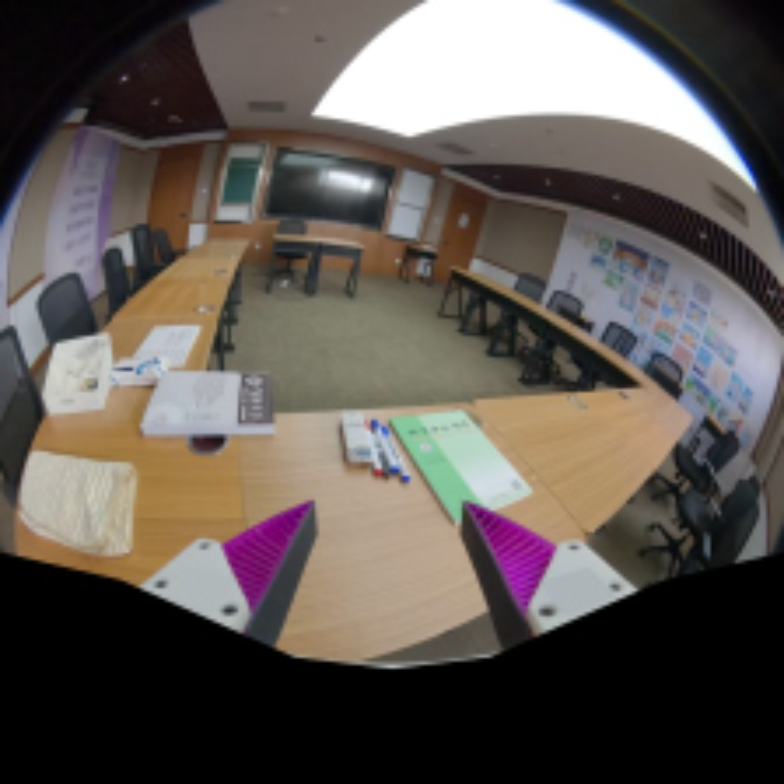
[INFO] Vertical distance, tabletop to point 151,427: 2.4 cm
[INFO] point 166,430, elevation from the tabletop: 1.8 cm
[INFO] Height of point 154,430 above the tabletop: 1.8 cm
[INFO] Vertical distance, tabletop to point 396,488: 0.0 cm
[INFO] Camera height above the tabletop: 40.8 cm
